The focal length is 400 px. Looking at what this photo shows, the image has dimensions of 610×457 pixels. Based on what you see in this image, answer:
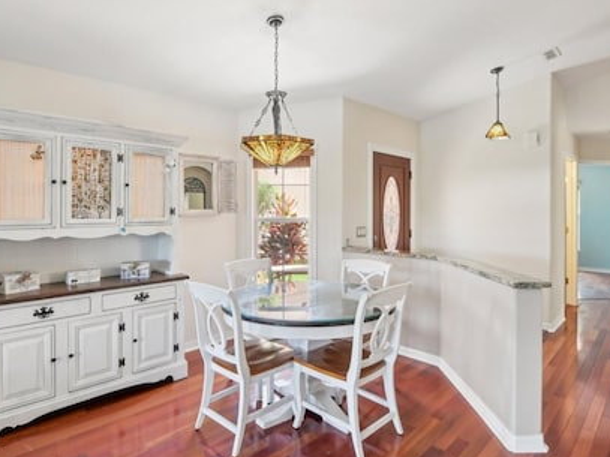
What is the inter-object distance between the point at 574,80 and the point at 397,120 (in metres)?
2.00

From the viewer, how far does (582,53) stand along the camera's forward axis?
11.9 feet

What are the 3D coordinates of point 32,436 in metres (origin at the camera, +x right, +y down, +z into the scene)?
(-1.75, 1.33, 2.52)

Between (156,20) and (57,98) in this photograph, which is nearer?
(156,20)

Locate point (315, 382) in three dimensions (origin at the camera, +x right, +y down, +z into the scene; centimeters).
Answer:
(8, 115, 301)

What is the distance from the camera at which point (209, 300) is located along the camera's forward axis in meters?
2.39

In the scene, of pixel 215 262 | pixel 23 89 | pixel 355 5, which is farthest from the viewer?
pixel 215 262

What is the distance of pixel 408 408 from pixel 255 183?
271 cm

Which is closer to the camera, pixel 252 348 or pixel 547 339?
pixel 252 348

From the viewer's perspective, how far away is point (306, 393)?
9.05 feet

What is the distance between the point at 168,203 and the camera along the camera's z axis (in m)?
3.42

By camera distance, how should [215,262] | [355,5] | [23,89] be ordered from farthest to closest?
[215,262] → [23,89] → [355,5]

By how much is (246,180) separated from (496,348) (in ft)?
9.70

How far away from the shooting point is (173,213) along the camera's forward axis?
3.45 m

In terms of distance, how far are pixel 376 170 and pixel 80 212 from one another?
314 centimetres

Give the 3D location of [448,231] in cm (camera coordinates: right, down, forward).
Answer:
(189, 3, 526)

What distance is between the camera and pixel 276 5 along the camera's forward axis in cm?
230

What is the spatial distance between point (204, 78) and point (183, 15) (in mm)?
1056

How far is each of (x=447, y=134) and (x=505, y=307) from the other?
3.31m

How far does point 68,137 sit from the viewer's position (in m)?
2.80

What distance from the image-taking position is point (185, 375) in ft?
11.1

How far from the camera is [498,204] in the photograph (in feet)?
15.5
